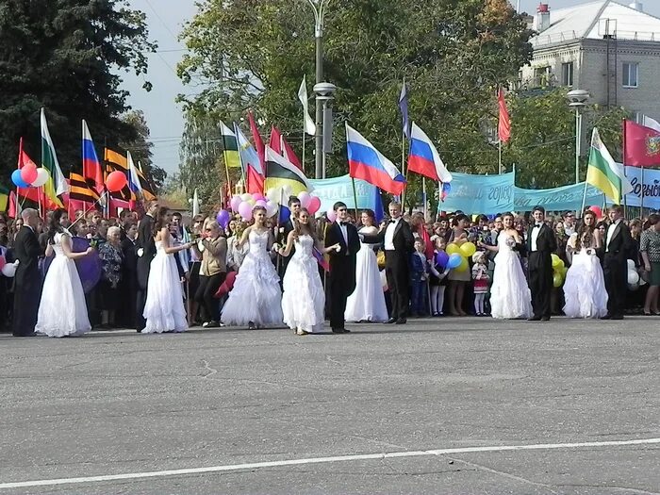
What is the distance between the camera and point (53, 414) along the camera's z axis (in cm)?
1097

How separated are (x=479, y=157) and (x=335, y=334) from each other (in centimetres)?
3253

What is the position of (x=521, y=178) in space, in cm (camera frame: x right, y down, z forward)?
(790, -283, 5616)

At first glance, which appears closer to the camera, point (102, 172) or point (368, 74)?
point (102, 172)

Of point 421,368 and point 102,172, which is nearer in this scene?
point 421,368

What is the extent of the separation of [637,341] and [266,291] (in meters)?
5.37

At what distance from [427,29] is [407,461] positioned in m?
39.7

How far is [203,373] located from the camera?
13.6 m

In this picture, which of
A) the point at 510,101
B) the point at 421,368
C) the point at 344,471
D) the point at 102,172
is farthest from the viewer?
the point at 510,101

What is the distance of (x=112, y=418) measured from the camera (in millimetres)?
10703

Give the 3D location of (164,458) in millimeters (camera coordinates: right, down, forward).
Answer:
(-1076, 1373, 8867)

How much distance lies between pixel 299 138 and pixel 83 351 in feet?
108

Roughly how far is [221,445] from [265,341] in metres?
7.86

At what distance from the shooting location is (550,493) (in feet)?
25.2

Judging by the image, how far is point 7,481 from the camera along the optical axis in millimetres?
8188

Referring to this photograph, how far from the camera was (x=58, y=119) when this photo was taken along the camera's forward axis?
145ft

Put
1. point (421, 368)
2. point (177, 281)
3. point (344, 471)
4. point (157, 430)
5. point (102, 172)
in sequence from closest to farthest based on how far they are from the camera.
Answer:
point (344, 471)
point (157, 430)
point (421, 368)
point (177, 281)
point (102, 172)

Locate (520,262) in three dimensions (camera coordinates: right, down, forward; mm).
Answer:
(3221, 255, 23016)

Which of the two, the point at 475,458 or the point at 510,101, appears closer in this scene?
the point at 475,458

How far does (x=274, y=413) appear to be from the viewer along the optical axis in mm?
10797

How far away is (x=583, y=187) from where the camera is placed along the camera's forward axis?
31656 mm

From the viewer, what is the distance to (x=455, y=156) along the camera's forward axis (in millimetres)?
47875

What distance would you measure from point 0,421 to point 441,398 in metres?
3.68
